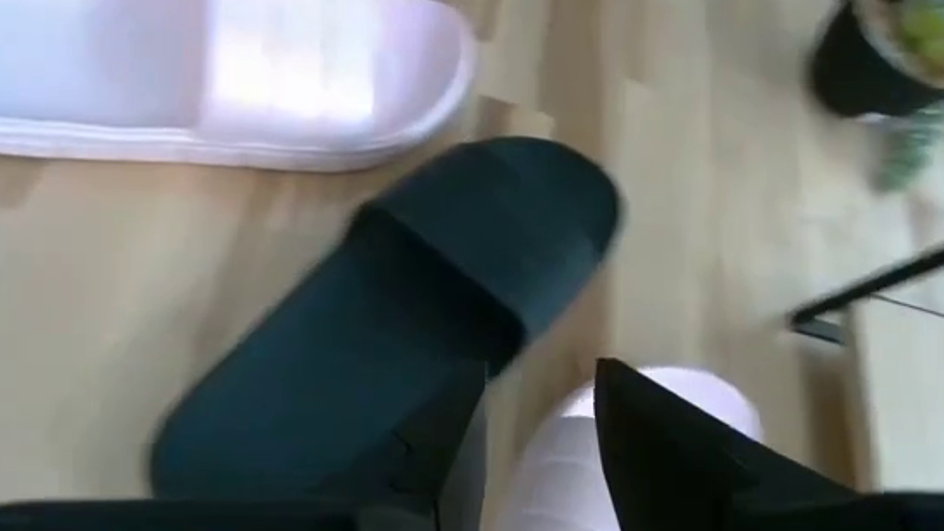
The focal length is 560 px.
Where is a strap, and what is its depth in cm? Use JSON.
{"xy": [291, 24], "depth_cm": 23.2}
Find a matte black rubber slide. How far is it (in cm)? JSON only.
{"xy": [468, 256], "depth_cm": 20.9}
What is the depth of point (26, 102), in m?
0.22
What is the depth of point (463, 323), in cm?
24.0
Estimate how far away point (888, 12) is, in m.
0.36
